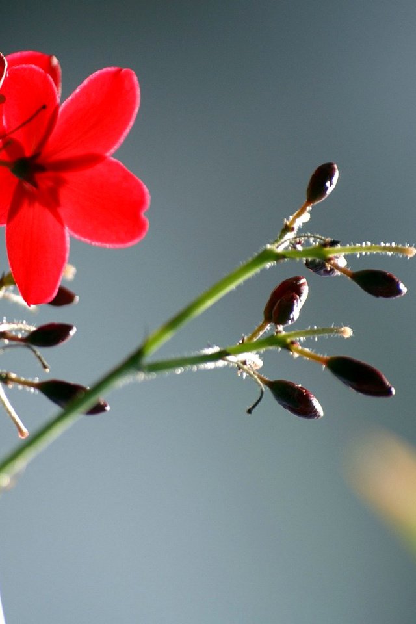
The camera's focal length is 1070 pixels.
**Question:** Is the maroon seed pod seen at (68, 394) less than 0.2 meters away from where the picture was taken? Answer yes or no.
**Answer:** yes

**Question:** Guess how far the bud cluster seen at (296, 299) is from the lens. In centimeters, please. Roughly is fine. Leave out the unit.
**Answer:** 12

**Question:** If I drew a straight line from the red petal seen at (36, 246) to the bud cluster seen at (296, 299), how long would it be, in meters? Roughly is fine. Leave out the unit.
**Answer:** 0.03

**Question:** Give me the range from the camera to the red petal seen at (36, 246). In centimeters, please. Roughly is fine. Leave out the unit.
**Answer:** 12

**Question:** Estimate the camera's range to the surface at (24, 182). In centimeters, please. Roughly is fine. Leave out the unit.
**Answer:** 12

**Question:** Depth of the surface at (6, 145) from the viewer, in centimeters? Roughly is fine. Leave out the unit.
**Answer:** 12

